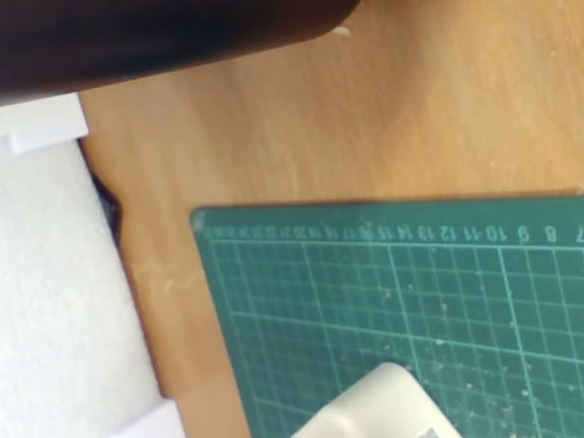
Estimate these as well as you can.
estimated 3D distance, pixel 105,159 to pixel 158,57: 371 millimeters.
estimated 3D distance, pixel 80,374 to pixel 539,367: 420 millimeters.
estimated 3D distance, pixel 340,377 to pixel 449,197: 173 millimeters.
